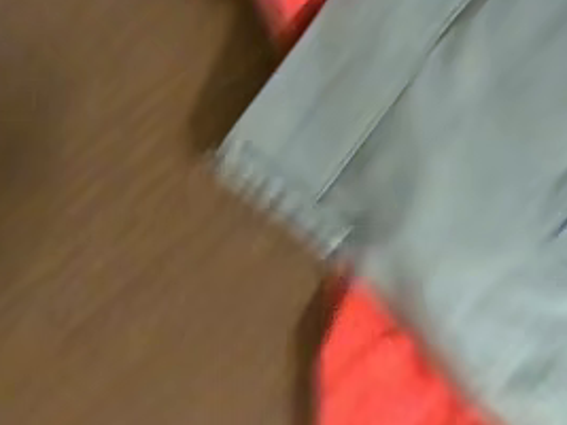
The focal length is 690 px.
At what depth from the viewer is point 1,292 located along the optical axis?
0.253 meters

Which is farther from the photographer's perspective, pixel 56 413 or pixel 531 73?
pixel 56 413

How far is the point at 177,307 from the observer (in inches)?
9.91

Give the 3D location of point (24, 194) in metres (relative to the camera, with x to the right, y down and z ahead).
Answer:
(-0.093, -0.007, 0.253)

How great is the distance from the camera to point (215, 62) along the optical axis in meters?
0.253

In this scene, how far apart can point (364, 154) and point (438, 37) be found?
0.044m

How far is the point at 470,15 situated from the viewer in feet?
0.700

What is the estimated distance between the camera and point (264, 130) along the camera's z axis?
229mm

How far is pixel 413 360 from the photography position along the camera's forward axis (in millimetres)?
242

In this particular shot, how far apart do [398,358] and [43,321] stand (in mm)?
127

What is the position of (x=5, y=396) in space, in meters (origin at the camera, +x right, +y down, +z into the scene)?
(-0.099, 0.065, 0.252)

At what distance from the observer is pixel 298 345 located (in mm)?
251

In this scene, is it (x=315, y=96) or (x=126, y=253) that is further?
(x=126, y=253)

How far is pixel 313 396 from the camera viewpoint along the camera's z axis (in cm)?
25.0

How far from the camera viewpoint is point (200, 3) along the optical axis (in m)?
0.253

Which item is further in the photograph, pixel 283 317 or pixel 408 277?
pixel 283 317

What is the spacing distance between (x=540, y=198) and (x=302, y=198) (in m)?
0.077

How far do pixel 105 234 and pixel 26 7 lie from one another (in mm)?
89

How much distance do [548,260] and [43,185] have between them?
178 mm

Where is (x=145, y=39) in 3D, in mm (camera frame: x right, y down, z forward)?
(-51, -64, 253)

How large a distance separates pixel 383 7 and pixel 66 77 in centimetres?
11.8
